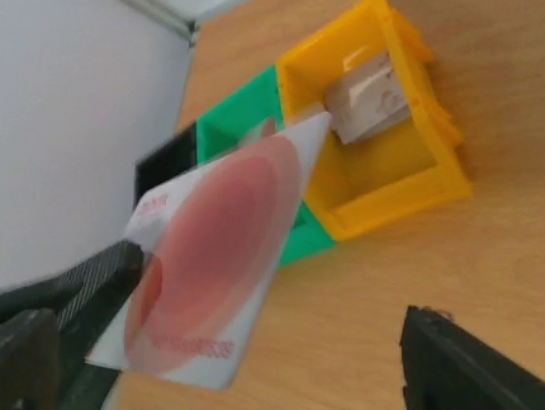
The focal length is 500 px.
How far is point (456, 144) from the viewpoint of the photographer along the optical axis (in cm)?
40.8

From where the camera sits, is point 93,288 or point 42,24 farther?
point 42,24

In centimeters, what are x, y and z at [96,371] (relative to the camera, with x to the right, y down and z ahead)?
(-4.2, 4.0, 11.9)

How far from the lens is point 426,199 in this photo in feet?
1.258

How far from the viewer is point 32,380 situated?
0.084 m

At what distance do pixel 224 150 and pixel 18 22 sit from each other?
35.5cm

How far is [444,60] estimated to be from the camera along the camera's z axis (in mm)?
445

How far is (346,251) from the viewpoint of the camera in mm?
462

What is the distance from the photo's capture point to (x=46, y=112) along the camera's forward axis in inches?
25.92

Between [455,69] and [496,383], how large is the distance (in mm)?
412

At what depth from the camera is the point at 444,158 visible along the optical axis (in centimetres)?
36.1

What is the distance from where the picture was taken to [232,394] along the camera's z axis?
509mm

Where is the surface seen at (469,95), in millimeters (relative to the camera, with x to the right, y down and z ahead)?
(162, -91, 420)

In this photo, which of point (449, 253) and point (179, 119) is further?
point (179, 119)

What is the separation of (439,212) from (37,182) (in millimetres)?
510

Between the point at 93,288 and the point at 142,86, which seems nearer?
the point at 93,288

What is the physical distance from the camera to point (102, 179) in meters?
0.718

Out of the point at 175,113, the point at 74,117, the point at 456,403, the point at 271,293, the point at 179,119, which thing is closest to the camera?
the point at 456,403

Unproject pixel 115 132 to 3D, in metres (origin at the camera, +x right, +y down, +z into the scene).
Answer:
(-0.238, -0.110, 0.736)

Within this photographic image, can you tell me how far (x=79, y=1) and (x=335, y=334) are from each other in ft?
1.933

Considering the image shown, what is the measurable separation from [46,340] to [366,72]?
0.432 m

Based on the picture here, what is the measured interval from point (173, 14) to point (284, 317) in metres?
0.553

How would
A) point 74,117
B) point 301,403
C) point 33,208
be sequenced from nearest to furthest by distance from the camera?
point 301,403
point 33,208
point 74,117
